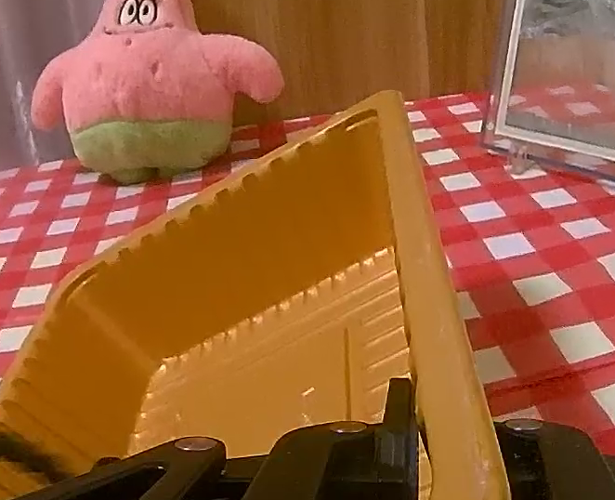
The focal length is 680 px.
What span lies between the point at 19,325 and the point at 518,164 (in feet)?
1.267

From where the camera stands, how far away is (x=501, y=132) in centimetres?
53.2

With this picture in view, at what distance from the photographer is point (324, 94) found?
705 millimetres

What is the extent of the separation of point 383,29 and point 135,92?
0.267 meters

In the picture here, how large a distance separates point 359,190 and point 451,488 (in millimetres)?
200

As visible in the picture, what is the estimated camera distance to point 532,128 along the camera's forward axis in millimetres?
510

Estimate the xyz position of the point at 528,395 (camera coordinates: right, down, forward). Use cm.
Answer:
(9.9, 6.7, 30.1)

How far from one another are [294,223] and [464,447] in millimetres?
204

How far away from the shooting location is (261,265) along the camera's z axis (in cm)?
30.8

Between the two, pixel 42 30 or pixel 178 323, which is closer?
pixel 178 323

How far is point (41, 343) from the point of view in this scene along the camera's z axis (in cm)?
27.5

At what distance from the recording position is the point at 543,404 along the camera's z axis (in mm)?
294

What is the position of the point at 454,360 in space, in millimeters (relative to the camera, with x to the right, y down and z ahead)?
(25, 19, 118)

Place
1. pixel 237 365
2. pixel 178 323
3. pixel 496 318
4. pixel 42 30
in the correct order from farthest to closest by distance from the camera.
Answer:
pixel 42 30, pixel 496 318, pixel 178 323, pixel 237 365

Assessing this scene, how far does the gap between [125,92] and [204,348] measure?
0.316m

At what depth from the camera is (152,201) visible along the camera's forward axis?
1.920ft

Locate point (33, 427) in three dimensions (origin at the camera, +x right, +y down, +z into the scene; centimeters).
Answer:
(-10.7, 6.7, 24.6)

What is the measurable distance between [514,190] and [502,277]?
4.85 inches

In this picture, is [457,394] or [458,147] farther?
[458,147]

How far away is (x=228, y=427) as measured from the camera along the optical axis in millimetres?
255

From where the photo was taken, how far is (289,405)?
24.6 centimetres

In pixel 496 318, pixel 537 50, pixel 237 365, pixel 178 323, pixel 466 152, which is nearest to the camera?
pixel 237 365
